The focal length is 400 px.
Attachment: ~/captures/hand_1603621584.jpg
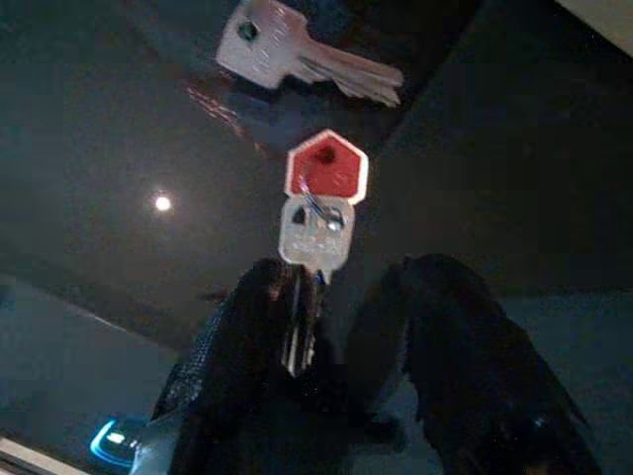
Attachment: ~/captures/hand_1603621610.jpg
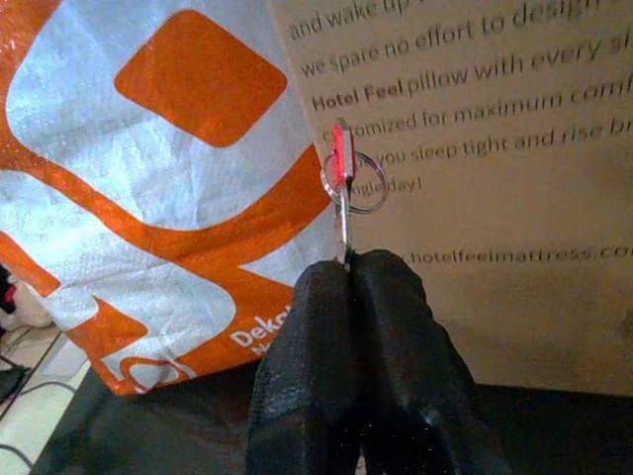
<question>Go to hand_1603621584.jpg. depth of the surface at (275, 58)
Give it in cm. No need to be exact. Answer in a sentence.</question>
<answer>I'd say 12 cm.</answer>
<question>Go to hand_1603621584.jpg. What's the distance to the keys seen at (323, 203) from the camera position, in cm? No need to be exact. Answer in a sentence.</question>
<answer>It's roughly 11 cm from the lens.</answer>
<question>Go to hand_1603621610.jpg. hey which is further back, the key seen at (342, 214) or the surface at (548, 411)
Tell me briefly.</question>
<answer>the surface at (548, 411)</answer>
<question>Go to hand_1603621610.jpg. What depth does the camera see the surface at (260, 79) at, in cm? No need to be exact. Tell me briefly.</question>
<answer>Maybe 20 cm.</answer>
